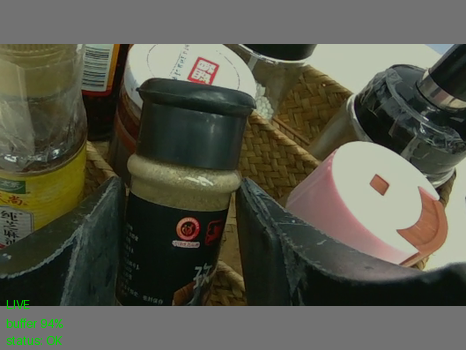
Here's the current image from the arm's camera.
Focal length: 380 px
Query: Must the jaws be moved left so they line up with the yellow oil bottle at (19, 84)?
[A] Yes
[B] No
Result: A
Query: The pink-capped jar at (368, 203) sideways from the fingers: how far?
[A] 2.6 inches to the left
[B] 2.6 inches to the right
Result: B
